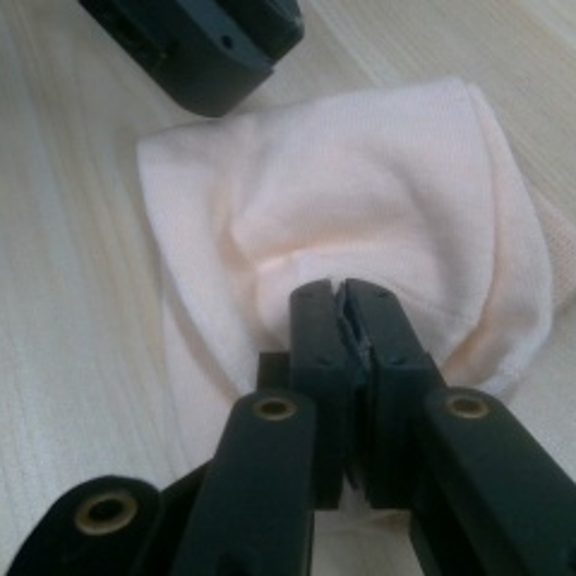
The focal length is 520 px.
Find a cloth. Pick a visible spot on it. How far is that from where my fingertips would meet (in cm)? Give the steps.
Where the fingertips would meet: pixel (330, 318), depth ≈ 11.2 cm
Cloth: pixel (358, 186), depth ≈ 10.2 cm
Ahead = object depth - fingertip depth = 10.2 - 11.2 = -1.0 cm
Right of the fingertips ≈ 0.5 cm
Down from the fingertips ≈ -2.6 cm
Distance = sqrt(ahead^2 + right^2 + down^2) = sqrt((-1.0)^2 + 0.5^2 + (-2.6)^2) = 2.8 cm
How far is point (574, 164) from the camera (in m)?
0.133
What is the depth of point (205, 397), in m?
0.109
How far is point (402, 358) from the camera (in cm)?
7.1
